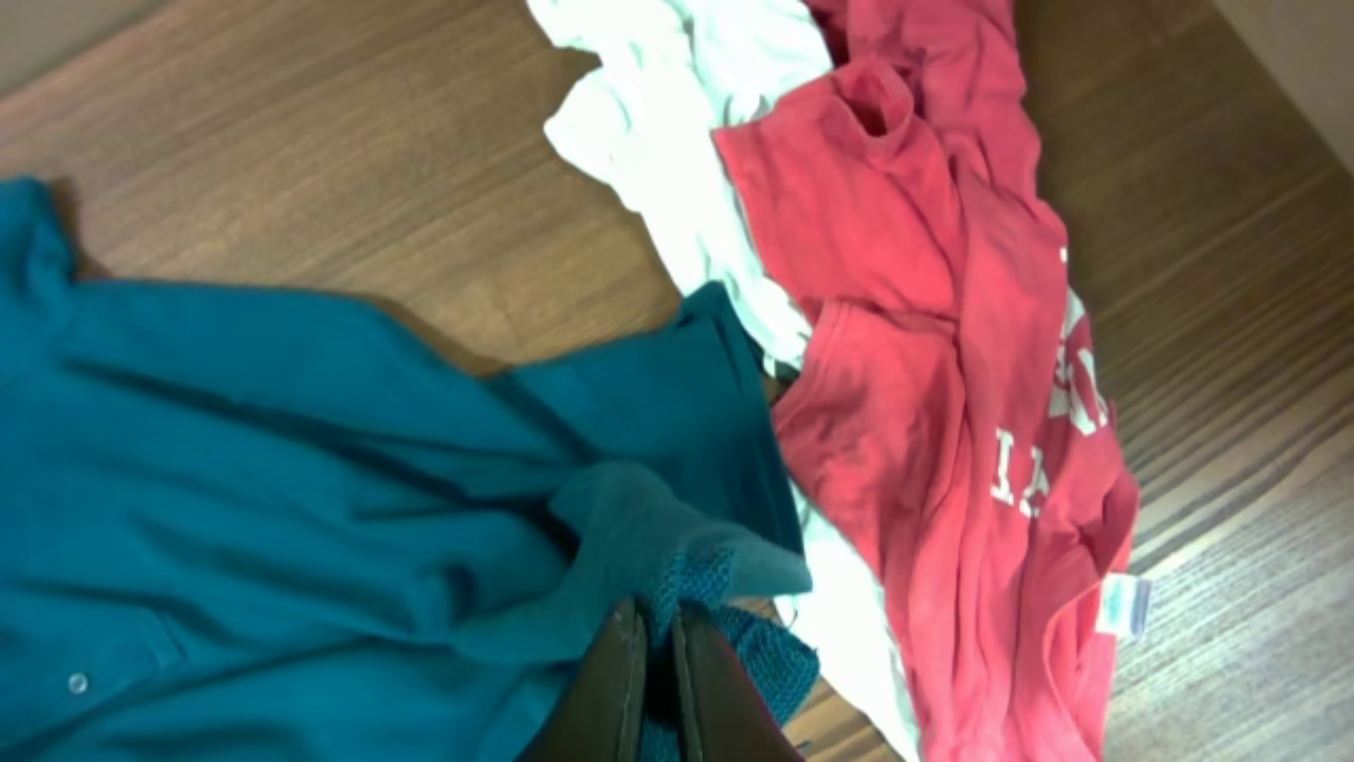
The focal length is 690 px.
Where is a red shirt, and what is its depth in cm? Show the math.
Position in the image: (946, 426)
Edge pixels: (777, 430), (1088, 348)
Span in pixels = sqrt((1088 - 777)^2 + (430 - 348)^2) = 322 px
Actual span ≈ 17.3 cm
Distance from the camera = focal length * actual span / span in pixels = 690 * 17.3 / 322 = 37.1 cm
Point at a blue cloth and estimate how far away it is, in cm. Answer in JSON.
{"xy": [326, 538], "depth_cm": 39.2}
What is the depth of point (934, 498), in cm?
36.2
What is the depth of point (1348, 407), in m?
0.401
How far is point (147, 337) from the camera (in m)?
0.426
